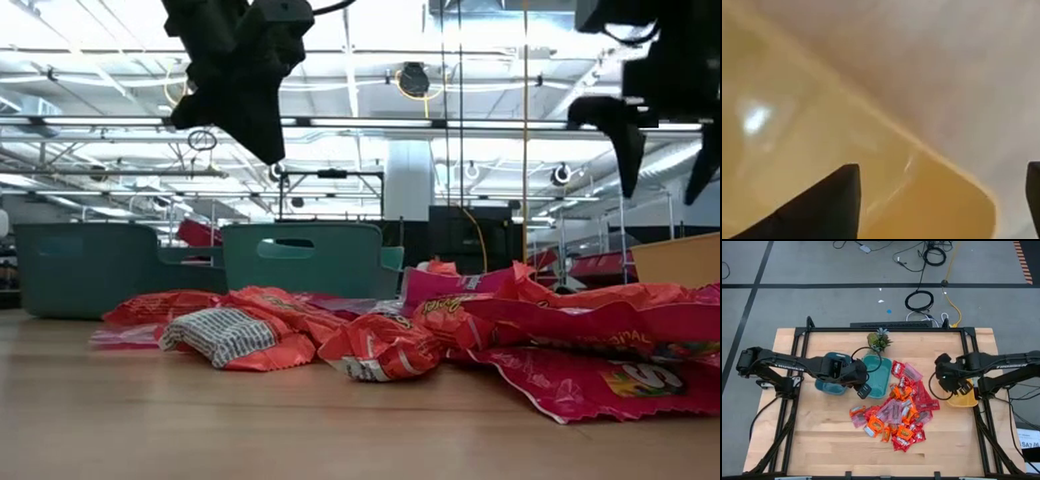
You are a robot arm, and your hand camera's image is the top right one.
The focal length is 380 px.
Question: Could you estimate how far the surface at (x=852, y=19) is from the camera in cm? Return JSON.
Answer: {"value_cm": 19.9}

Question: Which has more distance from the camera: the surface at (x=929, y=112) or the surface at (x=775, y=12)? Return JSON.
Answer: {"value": "surface at (x=929, y=112)"}

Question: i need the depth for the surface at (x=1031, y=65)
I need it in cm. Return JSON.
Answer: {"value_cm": 22.9}

